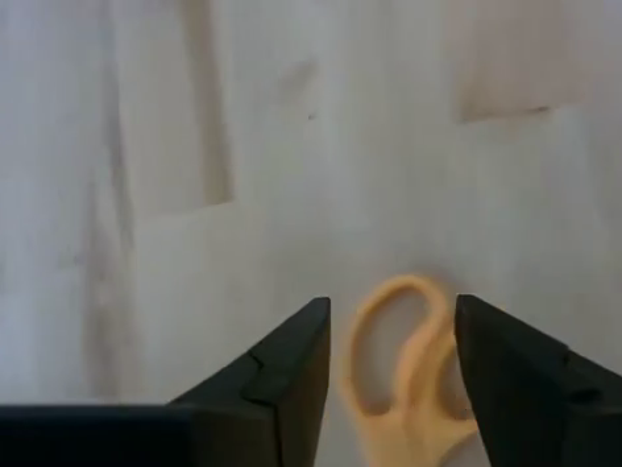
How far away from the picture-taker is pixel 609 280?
0.14 meters

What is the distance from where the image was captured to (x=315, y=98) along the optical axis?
16.5cm

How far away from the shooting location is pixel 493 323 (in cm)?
8.3

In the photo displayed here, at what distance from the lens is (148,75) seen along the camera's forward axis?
0.18 m

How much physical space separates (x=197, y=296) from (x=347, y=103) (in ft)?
0.30

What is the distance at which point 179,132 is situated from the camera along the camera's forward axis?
0.17m

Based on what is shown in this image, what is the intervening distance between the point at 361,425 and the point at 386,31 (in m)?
0.14

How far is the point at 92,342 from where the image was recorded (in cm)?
16.9

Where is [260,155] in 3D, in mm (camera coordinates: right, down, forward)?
(-19, -30, 166)

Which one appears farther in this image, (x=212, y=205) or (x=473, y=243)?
(x=212, y=205)

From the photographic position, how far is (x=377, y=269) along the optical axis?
0.15 meters

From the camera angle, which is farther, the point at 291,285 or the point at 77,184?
the point at 77,184

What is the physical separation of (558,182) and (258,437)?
0.14 meters

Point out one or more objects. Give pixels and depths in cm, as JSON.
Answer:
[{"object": "orange scissors", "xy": [405, 373], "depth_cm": 14.1}]

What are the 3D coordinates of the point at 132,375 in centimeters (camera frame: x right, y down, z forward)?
(-6.5, 5.2, 16.4)

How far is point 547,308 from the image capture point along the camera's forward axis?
0.14 m

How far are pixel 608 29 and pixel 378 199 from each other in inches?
4.17

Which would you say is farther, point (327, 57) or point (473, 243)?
point (327, 57)
